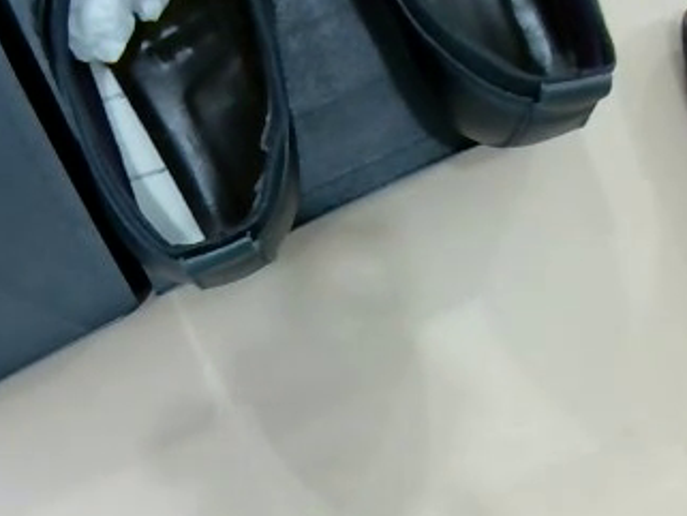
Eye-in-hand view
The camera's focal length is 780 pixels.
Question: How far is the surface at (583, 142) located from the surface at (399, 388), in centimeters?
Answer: It's about 15.9 centimeters.

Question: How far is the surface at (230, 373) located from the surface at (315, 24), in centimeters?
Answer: It's about 17.5 centimeters.

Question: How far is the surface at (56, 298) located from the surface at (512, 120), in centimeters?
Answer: It's about 20.2 centimeters.

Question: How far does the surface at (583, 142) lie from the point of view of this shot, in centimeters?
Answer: The depth is 38.9 centimeters.

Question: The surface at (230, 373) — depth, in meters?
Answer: It's about 0.384 meters away.

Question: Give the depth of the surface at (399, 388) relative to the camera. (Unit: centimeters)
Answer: About 38.3 centimeters.

